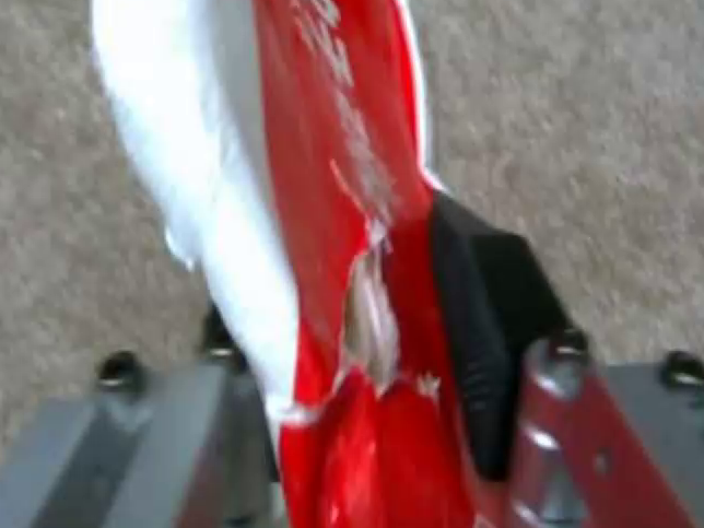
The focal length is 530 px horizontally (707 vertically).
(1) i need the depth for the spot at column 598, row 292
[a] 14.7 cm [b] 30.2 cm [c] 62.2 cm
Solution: a
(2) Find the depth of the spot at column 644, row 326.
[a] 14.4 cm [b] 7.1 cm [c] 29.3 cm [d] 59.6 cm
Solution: a
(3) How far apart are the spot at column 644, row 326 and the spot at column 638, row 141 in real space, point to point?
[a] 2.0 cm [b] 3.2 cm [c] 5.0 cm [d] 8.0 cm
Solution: c
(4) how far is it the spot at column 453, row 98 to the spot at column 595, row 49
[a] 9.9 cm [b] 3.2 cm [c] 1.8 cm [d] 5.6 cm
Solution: d
